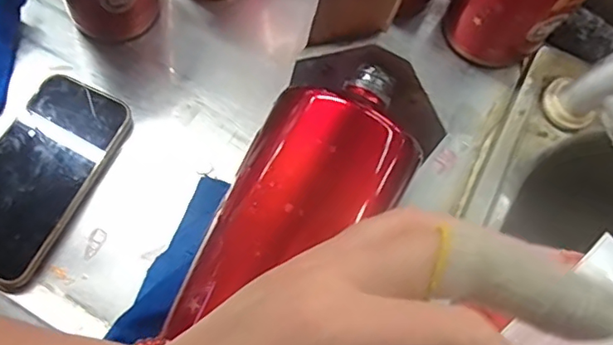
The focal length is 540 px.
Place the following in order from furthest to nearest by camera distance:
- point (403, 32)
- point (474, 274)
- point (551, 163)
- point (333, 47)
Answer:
point (551, 163), point (403, 32), point (333, 47), point (474, 274)

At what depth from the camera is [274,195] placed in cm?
27.7

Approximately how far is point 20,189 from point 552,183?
49.8 cm

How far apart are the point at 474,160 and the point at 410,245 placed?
11.19 inches

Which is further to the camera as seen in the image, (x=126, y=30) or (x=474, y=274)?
(x=126, y=30)

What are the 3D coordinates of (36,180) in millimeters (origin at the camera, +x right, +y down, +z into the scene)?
(-193, 5, 363)

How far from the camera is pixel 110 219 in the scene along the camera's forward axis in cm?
38.1

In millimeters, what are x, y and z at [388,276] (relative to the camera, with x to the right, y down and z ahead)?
(24, 32, 169)

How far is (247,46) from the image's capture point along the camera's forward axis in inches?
24.74

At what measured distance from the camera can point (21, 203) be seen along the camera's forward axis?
35.2 cm

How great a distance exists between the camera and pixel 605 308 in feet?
0.568

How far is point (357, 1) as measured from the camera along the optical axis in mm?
304

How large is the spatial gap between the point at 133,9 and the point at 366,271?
0.327 m

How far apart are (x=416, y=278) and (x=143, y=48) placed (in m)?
0.358

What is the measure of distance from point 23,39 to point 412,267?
0.385 metres

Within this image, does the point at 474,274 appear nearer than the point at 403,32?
Yes

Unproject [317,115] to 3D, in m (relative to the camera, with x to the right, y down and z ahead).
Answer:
(0.004, -0.029, 0.294)

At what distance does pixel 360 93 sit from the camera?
0.313m

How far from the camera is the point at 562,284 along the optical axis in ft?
0.565

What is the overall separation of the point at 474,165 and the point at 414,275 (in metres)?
0.288

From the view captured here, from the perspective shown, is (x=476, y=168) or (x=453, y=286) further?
(x=476, y=168)

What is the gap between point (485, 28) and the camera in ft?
1.460

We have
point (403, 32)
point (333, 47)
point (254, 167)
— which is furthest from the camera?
point (403, 32)
